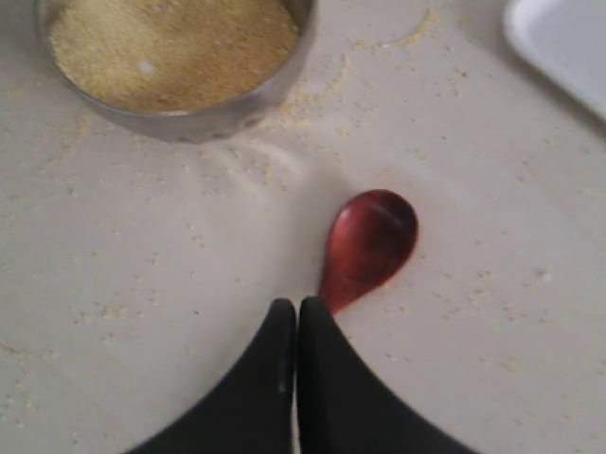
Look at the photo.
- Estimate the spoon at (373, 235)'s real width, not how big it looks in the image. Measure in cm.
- Around 4.3 centimeters.
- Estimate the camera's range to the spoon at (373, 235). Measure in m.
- Around 0.251 meters.
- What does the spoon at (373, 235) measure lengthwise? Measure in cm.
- Around 6.3 centimeters.
